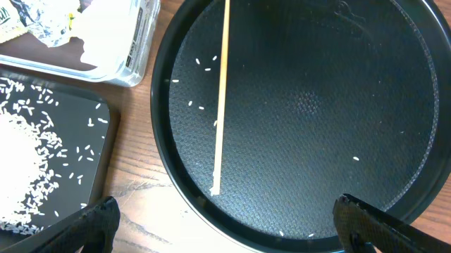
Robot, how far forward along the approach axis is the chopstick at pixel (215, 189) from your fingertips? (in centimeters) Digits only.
13.7
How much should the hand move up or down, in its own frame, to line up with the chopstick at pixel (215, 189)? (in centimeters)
11.1 down
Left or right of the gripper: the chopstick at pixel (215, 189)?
left
